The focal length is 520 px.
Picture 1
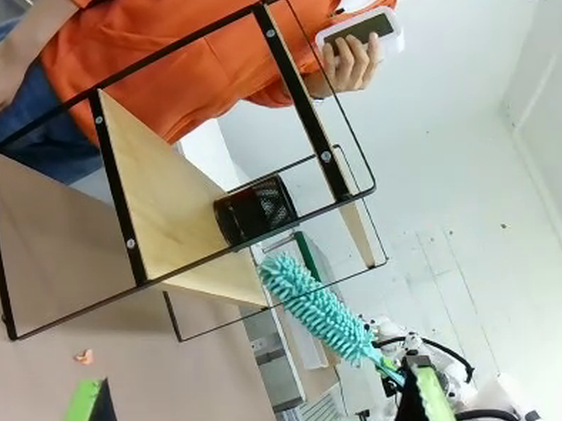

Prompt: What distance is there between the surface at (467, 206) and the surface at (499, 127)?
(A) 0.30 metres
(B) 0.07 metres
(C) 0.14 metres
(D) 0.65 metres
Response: D

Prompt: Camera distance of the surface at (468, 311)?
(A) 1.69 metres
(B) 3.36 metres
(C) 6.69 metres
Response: B

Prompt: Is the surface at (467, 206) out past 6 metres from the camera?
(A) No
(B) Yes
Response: A

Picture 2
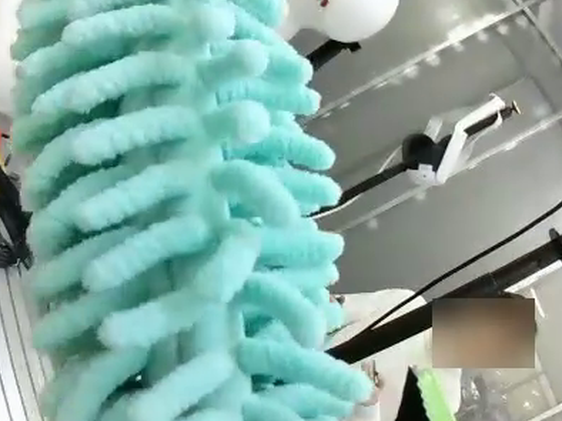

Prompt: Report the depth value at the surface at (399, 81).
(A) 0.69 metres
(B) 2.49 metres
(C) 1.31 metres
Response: B

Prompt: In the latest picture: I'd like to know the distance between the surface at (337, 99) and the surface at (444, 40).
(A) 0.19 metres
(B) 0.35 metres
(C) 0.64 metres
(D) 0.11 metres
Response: C

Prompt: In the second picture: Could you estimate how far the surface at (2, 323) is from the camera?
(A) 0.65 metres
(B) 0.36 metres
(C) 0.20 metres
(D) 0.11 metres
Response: A

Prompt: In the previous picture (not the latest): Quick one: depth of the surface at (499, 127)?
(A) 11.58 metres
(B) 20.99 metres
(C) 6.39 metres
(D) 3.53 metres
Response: D

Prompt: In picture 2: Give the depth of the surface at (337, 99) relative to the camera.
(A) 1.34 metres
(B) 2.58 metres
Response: B

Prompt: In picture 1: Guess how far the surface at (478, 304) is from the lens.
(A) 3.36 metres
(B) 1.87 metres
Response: A

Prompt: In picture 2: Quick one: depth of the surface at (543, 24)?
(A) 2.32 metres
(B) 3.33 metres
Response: A

